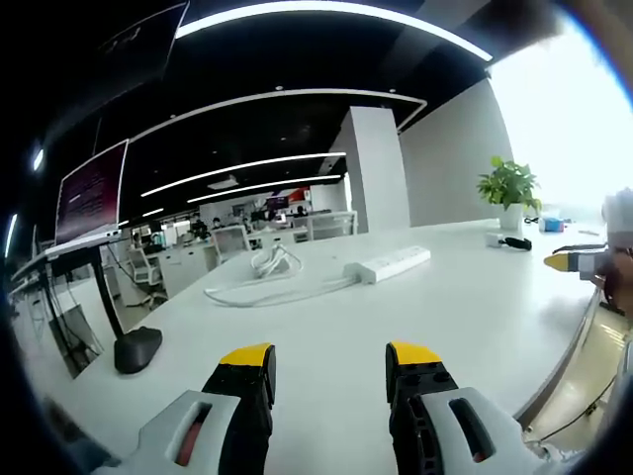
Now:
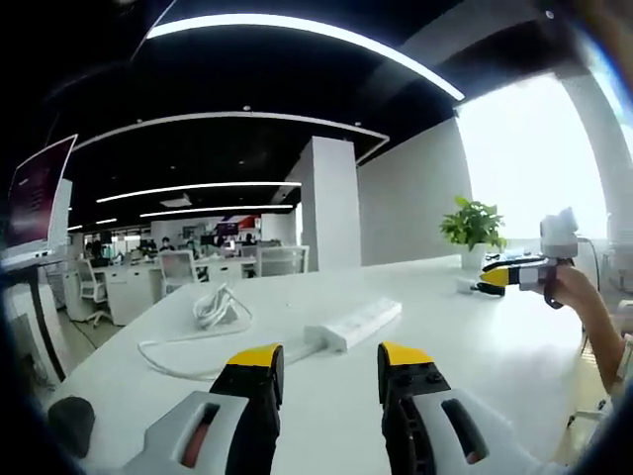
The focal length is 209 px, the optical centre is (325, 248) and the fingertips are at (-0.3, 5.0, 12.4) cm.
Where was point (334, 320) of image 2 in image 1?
[367, 259]
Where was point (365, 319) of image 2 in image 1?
[395, 260]
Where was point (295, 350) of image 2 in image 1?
[334, 281]
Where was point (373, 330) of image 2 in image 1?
[401, 269]
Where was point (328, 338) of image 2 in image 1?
[362, 274]
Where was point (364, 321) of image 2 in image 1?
[393, 261]
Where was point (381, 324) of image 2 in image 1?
[409, 266]
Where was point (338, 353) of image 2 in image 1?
[369, 285]
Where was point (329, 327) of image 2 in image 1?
[363, 263]
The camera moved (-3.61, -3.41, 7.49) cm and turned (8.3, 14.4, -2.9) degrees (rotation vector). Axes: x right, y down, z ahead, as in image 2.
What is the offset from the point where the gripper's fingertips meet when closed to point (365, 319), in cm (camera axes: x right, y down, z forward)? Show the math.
Same point in image 1: (395, 260)
Lens distortion: too large to triangulate
Estimated depth ≈ 33.6 cm
Right of the camera ≈ 6.8 cm
Down from the camera ≈ 12.0 cm
Offset = (right, down, depth) − fingertips = (6.8, 12.0, 33.6) − (-0.3, 5.0, 12.4) = (7.1, 7.0, 21.2) cm
Between the fingers? no
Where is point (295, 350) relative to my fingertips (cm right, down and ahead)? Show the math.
Same point in image 1: (334, 281)
Lens distortion: too large to triangulate
Estimated depth ≈ 28.2 cm
Right of the camera ≈ -4.5 cm
Down from the camera ≈ 15.2 cm
Offset = (right, down, depth) − fingertips = (-4.5, 15.2, 28.2) − (-0.3, 5.0, 12.4) = (-4.2, 10.2, 15.8) cm
Between the fingers? no
